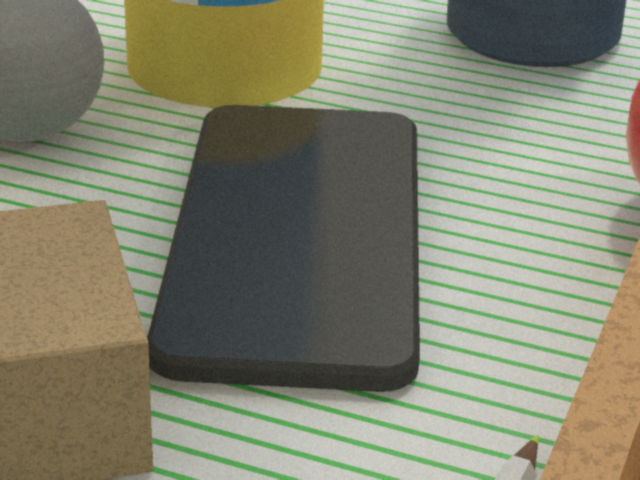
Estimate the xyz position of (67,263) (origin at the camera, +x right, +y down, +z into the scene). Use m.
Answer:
(-0.064, 0.006, 0.376)

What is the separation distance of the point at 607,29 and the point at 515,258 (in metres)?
0.158

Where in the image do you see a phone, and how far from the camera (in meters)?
(294, 253), 0.444 meters

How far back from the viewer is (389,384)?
1.306 feet

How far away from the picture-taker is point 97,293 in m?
0.364

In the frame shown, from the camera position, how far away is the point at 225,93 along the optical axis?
0.541m

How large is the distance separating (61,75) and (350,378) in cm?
15.9

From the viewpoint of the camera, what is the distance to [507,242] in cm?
46.9

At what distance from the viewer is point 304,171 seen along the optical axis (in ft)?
1.600

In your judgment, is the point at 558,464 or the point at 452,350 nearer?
the point at 558,464

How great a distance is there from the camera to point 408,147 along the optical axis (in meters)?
0.504

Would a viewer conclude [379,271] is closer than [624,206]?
Yes

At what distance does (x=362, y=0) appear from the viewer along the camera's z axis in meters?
0.635

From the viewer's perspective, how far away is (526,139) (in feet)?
1.737

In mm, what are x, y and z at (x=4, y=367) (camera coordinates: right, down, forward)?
(-73, 30, 341)

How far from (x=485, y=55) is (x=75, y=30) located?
17.6 centimetres

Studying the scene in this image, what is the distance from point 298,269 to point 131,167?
9.5 centimetres
